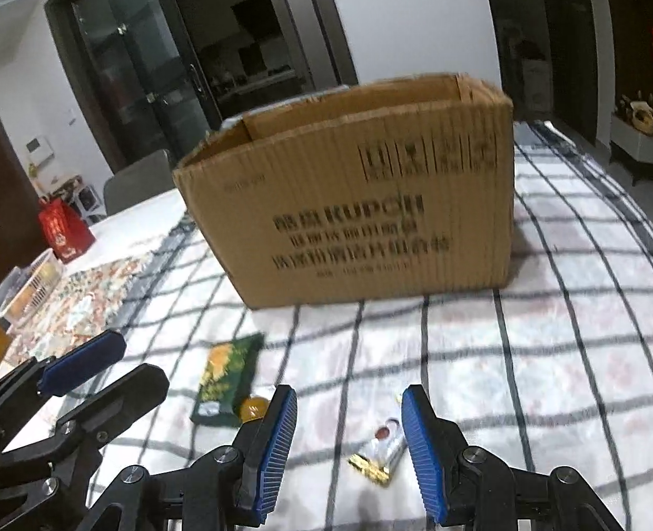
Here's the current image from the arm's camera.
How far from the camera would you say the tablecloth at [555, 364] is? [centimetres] 17.4 centimetres
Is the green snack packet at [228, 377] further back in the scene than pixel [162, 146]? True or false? false
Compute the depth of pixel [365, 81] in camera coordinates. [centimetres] 120.1 centimetres
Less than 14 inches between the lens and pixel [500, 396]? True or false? true
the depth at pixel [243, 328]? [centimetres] 29.4 centimetres
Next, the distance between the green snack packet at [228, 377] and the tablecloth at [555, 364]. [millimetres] 244 millimetres
